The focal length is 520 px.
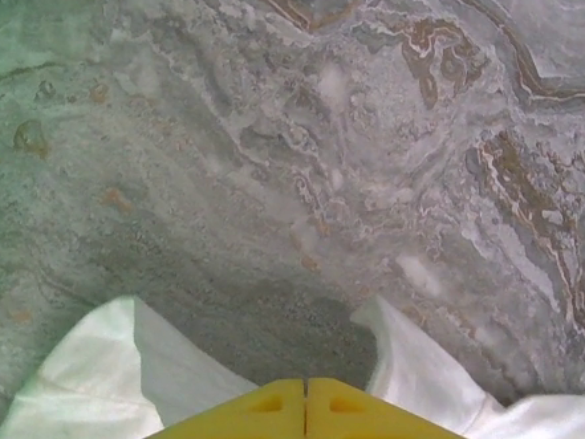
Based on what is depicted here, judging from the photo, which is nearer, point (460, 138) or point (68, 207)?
point (68, 207)

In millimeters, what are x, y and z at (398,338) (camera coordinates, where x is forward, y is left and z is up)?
(262, -53, -60)

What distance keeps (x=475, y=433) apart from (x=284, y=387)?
0.783 ft

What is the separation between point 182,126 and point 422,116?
0.128 metres

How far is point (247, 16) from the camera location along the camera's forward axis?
0.813ft

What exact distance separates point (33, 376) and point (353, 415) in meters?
0.193

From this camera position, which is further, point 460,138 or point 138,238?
point 460,138

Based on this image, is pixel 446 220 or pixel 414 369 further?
pixel 446 220

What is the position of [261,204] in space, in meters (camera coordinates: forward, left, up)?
(0.253, 0.015, 0.007)

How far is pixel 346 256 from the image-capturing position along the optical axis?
0.268 m

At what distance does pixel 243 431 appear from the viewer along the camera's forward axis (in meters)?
0.072

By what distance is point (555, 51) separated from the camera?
1.007ft

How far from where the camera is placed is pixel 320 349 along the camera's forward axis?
0.265 metres

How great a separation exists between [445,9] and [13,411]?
0.288 metres

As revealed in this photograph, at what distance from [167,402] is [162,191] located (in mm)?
94

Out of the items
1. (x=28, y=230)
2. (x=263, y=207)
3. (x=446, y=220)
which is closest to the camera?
(x=28, y=230)

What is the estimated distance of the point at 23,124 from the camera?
0.219 meters

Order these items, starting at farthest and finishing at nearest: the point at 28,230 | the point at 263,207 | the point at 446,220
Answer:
the point at 446,220 → the point at 263,207 → the point at 28,230

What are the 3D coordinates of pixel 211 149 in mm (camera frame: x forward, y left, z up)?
(244, 38, 33)

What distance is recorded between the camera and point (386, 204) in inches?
10.80

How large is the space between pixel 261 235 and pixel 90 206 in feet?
0.259

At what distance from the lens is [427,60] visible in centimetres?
28.0

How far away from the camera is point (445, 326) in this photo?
0.945 feet
